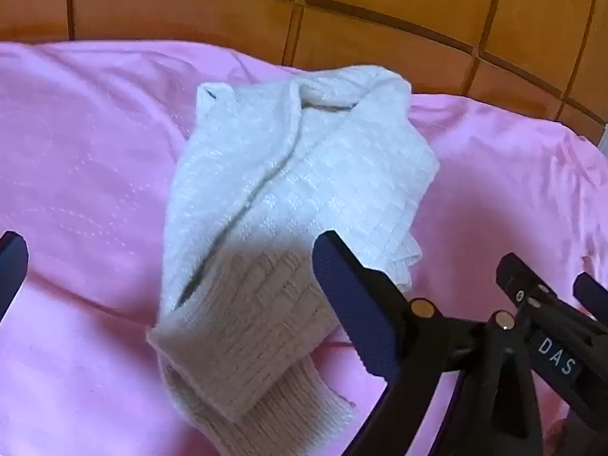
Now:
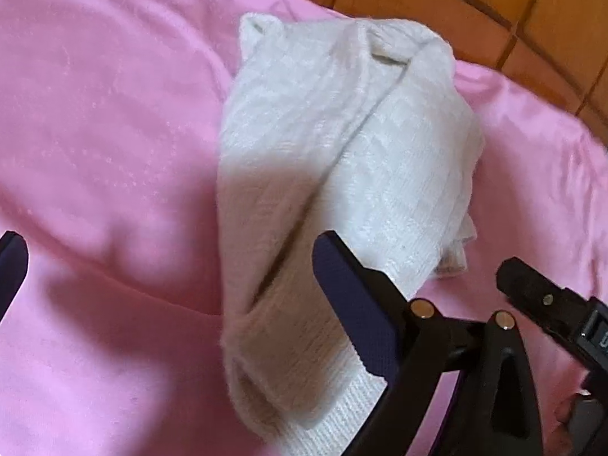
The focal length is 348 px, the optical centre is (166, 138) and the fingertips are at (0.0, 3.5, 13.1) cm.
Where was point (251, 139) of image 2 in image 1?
[193, 191]
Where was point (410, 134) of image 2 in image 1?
[344, 172]
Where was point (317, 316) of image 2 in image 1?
[235, 324]
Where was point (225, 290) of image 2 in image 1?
[161, 305]
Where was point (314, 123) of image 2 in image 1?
[243, 173]
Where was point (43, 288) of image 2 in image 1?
[26, 308]
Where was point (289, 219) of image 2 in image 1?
[206, 250]
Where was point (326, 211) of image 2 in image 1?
[240, 243]
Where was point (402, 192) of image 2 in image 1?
[331, 223]
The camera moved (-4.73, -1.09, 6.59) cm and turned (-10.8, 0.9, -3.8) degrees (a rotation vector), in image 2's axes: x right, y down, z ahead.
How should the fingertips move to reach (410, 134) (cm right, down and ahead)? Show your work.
Match in image 1: (344, 172)
Lens distortion: too large to triangulate
Depth by eye ≈ 26.4 cm
Right of the camera ≈ 22.5 cm
Down from the camera ≈ -0.4 cm
Offset = (right, down, depth) - fingertips = (22.5, -0.4, 26.4) - (0.0, 3.5, 13.1) = (22.5, -3.9, 13.3) cm
Is that point where the fingertips would close? no
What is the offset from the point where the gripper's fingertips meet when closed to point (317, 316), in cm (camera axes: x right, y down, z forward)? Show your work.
Match in image 1: (235, 324)
Lens distortion: too large to triangulate
Depth by eye ≈ 15.3 cm
Right of the camera ≈ 7.9 cm
Down from the camera ≈ 9.3 cm
Offset = (right, down, depth) - fingertips = (7.9, 9.3, 15.3) - (0.0, 3.5, 13.1) = (7.9, 5.8, 2.2) cm
Is that point where the fingertips would close? no
